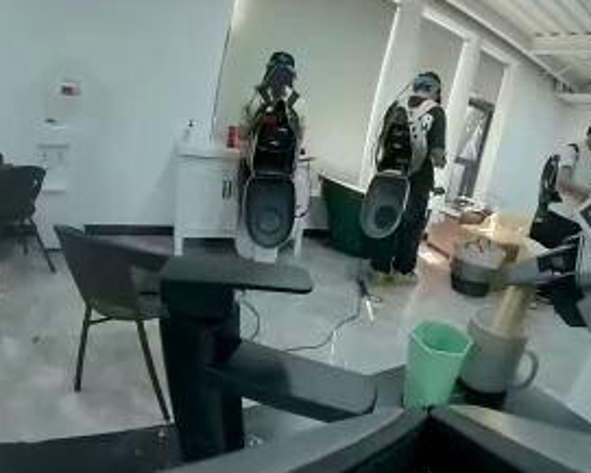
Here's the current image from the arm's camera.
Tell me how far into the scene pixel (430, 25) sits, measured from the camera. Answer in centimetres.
311.8 cm
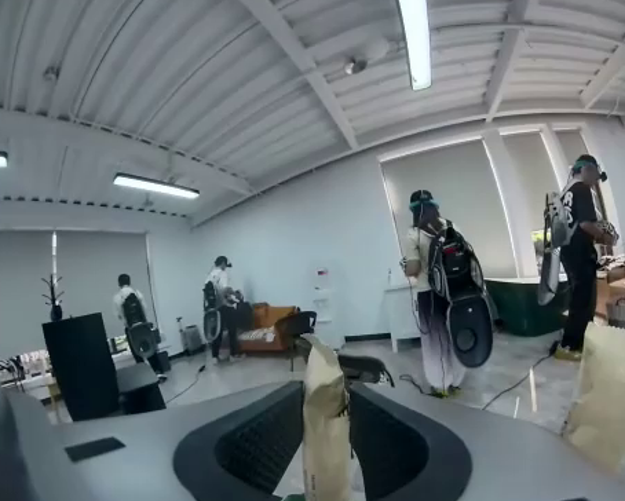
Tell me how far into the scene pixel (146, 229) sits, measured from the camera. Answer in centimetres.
354.6 cm
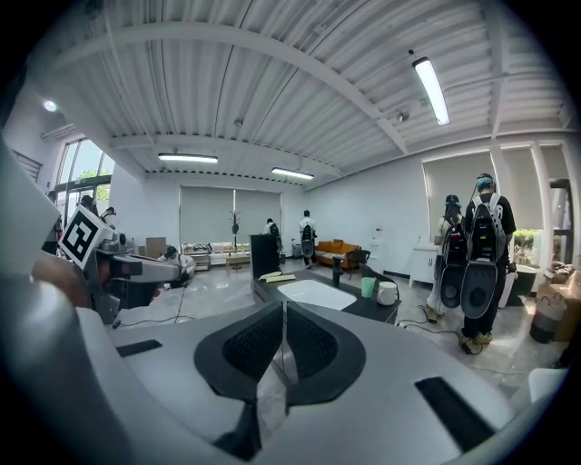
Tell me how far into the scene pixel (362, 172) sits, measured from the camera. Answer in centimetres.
332.2 cm
